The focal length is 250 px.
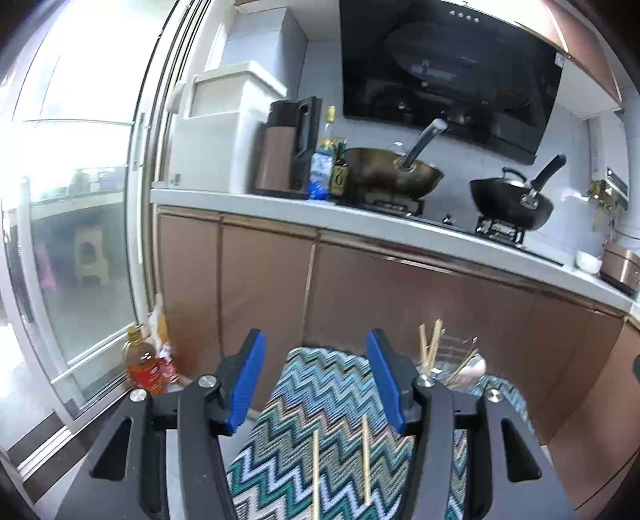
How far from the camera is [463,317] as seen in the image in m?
0.485

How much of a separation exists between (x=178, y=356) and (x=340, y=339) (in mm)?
661

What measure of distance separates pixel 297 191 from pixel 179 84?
551mm

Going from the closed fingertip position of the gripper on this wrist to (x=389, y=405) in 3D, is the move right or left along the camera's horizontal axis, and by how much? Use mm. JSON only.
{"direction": "right", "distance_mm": 28}

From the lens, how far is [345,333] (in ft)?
1.892

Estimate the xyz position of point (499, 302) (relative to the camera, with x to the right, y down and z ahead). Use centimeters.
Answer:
(42.2, 7.6, 45.0)

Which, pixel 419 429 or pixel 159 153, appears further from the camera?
pixel 159 153

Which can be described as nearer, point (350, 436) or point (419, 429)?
point (419, 429)

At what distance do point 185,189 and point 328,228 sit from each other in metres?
0.419

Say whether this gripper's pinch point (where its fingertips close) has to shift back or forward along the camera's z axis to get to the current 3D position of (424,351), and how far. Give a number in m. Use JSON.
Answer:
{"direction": "forward", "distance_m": 0.262}

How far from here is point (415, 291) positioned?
1.642ft

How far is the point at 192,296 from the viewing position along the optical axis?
0.683 m

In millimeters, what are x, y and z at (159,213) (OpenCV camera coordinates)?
(-491, -175, 636)

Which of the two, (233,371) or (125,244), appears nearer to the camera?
(233,371)

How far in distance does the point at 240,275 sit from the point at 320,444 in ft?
1.437

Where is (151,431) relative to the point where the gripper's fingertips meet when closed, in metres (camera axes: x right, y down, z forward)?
(-0.054, 0.019, -0.077)

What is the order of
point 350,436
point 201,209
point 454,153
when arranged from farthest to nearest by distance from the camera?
point 454,153 → point 201,209 → point 350,436

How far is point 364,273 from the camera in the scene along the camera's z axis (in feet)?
1.708

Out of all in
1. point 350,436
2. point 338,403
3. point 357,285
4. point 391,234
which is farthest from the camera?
point 357,285

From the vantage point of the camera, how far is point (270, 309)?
0.613 metres

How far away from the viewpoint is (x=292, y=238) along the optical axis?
541 mm

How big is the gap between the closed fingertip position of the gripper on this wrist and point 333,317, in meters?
0.450

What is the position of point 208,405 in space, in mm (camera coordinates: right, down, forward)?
(-38, 47, 70)

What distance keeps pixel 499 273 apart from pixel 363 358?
0.380 meters

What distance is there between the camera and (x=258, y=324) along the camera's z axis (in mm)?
638

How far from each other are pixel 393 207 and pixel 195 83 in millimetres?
728

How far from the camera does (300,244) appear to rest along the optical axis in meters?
0.541
